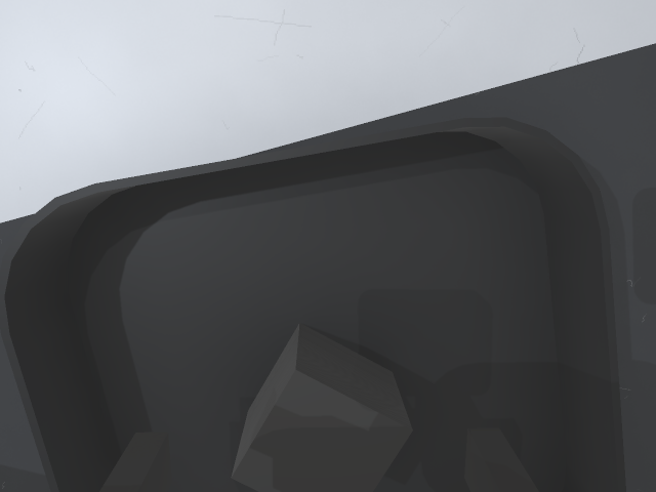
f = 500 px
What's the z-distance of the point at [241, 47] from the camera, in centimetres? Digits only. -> 19.6
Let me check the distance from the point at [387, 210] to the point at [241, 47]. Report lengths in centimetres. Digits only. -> 8.7
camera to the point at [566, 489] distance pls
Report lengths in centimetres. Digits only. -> 23.1
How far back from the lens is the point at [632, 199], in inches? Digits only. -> 8.3
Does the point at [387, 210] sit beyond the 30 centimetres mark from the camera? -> nope
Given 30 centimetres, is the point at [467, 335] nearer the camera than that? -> yep
